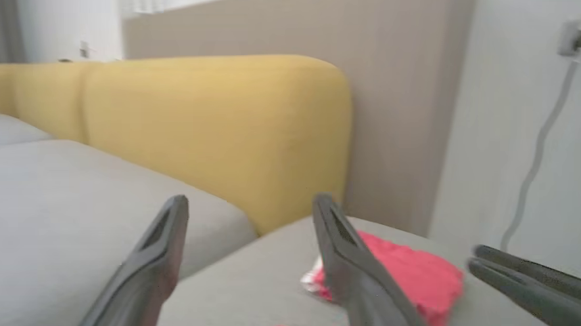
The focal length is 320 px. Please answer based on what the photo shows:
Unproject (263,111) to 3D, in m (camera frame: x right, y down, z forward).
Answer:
(-0.059, -0.114, 0.715)

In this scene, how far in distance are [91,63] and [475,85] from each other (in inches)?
58.60

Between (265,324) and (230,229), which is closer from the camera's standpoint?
(265,324)

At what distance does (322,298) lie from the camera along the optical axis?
390 millimetres

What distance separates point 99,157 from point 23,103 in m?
1.40

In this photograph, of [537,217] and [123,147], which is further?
[123,147]

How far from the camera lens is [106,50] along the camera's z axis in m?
1.71

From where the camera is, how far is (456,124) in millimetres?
1053

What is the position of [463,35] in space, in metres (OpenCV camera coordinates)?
(0.454, -0.338, 0.919)

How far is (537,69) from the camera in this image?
0.92 meters

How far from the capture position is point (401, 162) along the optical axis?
880 millimetres

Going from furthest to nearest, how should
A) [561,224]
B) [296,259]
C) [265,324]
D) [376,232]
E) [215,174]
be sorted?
[561,224] > [215,174] > [376,232] > [296,259] > [265,324]

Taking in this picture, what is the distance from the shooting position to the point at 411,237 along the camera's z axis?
60.8 centimetres

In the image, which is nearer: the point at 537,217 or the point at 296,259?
the point at 296,259

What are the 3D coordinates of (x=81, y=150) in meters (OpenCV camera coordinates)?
(-0.745, -0.047, 1.068)

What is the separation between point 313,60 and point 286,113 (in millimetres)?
205

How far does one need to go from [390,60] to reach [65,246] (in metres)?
0.83

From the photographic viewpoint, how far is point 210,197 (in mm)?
767

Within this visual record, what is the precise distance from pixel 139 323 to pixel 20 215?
70.3 cm

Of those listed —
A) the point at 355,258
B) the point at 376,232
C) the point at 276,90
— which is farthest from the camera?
the point at 276,90

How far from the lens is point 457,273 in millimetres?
403

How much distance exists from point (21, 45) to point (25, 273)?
3.23 metres

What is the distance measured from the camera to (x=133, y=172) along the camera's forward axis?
33.87 inches
